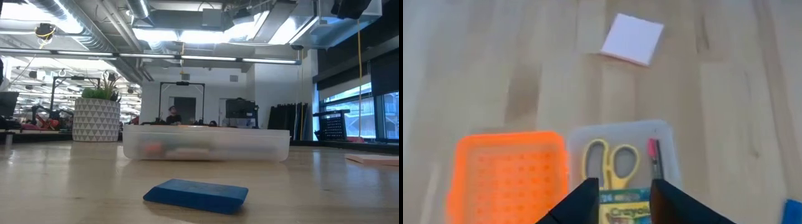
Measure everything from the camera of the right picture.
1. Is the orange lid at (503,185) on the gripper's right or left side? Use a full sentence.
From the hand's current position, the orange lid at (503,185) is to the left.
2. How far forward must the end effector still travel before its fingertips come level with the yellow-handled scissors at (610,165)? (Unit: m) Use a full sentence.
Counting only the direction the gripper points, the yellow-handled scissors at (610,165) are ahead of the jaw tips by 0.248m.
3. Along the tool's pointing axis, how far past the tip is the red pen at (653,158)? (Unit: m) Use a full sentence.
The gripper's remaining advance to be level with the red pen at (653,158) is 0.253m.
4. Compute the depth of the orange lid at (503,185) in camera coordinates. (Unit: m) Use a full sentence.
The estimated depth of the orange lid at (503,185) from the camera is 0.377m.
